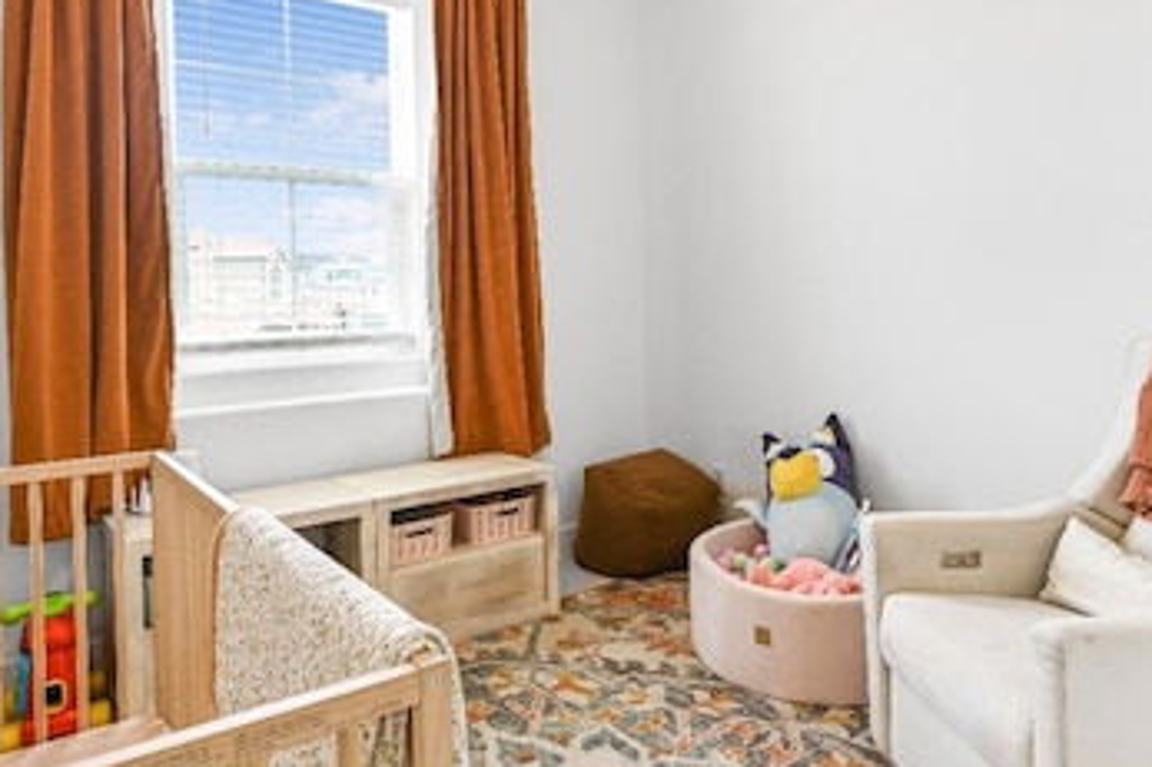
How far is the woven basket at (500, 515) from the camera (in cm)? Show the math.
Edges: (453, 526), (537, 511)
Real size ≈ 28.4 cm
Apparent size = √((537 − 453)² + (526 − 511)²) = 85 px
Focal length ≈ 890 px
Depth = focal length × real size / apparent size = 890 × 28.4 / 85 = 297.4 cm
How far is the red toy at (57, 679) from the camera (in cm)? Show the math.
Edges: (55, 590), (55, 740)
Real size ≈ 38.5 cm
Apparent size = 740 − 590 = 150 px
Depth = focal length × real size / apparent size = 890 × 38.5 / 150 = 228.4 cm
